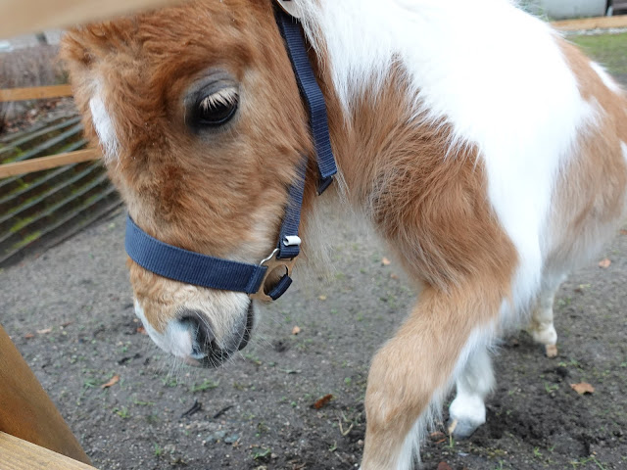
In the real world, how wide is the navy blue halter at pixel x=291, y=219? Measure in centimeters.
21.2 centimeters.

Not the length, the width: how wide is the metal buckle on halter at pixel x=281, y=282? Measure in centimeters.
3.5 centimeters.

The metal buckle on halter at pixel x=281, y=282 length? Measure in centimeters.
5.3 centimeters.

